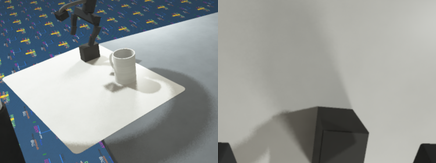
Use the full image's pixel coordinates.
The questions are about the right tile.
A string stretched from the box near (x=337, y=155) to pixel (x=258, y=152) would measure 101 mm.
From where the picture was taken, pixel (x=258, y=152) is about 216 mm away.
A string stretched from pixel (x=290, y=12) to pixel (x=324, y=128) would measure 111 mm.
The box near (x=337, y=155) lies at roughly 161 mm from the camera.
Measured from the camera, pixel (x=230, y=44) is 193 mm away.
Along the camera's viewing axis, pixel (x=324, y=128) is 158 mm out.
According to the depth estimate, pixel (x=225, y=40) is 191 mm from the camera.
